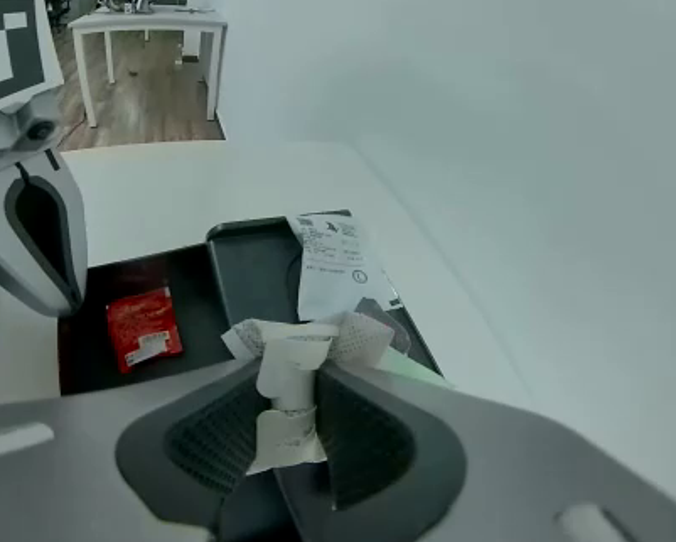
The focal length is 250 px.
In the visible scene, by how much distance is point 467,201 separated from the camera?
345 millimetres

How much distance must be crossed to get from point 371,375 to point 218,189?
30.4cm

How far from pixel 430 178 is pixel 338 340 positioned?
1.170 feet

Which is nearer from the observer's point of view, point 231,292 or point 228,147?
point 231,292

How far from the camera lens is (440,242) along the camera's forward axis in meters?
0.398

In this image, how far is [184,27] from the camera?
99.5 centimetres

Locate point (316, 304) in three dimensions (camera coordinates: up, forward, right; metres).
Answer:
(-0.024, 0.180, -0.015)

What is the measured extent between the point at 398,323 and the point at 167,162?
0.356 m

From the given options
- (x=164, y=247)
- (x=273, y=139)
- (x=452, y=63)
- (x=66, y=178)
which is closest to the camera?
(x=66, y=178)

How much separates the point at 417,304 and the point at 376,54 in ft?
1.487

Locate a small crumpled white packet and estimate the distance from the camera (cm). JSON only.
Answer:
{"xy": [295, 353], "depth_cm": 10.6}

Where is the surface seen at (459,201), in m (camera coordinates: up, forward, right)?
(0.097, 0.356, 0.181)

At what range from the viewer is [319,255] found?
0.192 meters

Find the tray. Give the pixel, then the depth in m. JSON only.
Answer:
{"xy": [248, 254], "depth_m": 0.187}

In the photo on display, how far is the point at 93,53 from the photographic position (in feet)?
5.408

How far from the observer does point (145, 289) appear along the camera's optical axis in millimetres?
191

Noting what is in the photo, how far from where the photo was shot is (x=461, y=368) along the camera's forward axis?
0.298 m

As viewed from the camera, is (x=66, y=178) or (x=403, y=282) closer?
(x=66, y=178)

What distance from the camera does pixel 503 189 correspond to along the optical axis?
0.984 feet
